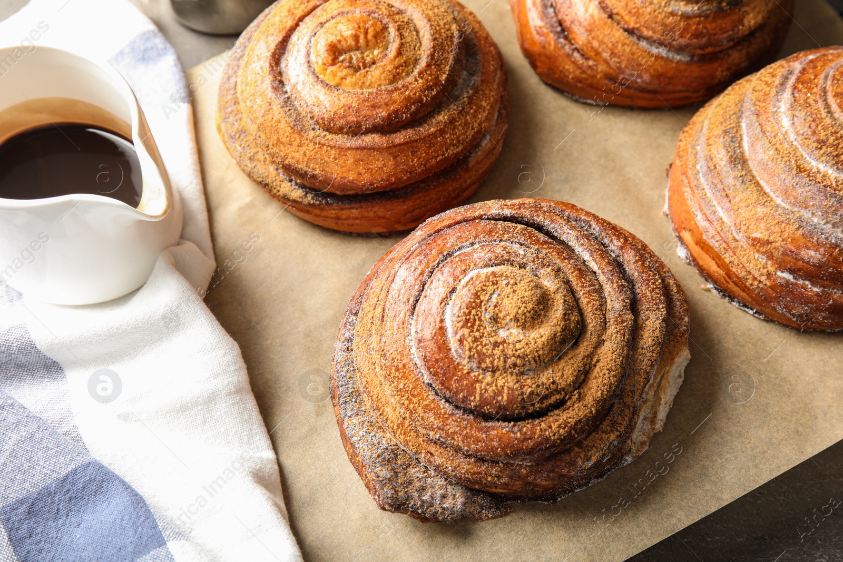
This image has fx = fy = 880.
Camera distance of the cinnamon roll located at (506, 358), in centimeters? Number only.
25.0
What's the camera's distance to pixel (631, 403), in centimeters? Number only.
26.7
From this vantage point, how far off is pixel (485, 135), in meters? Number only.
0.318
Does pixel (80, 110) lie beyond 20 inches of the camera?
no
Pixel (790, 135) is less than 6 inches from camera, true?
no
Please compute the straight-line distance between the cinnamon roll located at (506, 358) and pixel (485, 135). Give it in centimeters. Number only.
10.1
